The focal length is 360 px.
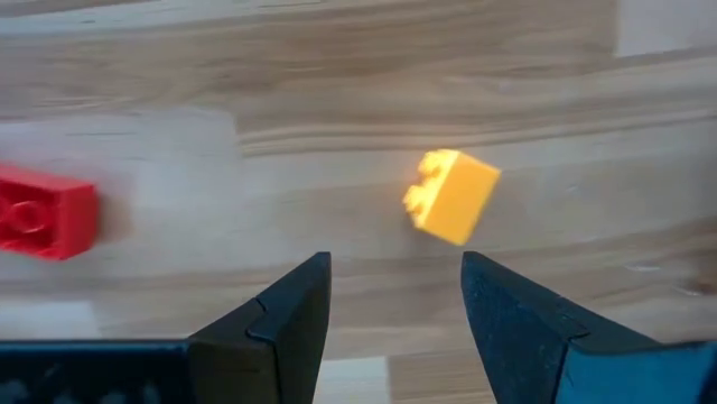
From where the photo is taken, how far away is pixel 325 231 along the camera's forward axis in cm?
17.4

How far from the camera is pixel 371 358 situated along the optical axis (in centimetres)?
18.6

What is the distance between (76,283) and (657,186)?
0.28m

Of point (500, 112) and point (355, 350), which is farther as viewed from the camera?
point (355, 350)

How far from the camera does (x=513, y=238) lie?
0.17 meters

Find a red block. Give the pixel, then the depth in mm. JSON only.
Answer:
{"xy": [46, 219], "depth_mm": 152}

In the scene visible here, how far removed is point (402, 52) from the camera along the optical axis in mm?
158

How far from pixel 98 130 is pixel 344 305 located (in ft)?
0.47

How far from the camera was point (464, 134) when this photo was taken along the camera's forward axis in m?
0.16

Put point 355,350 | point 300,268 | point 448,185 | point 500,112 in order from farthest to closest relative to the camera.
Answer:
point 355,350 → point 500,112 → point 448,185 → point 300,268

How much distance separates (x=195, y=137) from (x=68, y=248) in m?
0.07

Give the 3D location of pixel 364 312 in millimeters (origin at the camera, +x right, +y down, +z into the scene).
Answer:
(-1, 55, 181)

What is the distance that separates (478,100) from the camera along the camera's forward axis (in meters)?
0.16

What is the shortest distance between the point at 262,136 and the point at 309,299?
0.11 m

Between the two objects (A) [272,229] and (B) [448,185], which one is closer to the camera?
(B) [448,185]

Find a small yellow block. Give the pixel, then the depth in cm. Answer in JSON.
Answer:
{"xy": [450, 196], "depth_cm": 13.8}

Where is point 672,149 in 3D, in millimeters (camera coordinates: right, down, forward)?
(139, -24, 162)

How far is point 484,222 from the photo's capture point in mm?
171

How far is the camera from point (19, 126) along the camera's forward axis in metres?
0.17
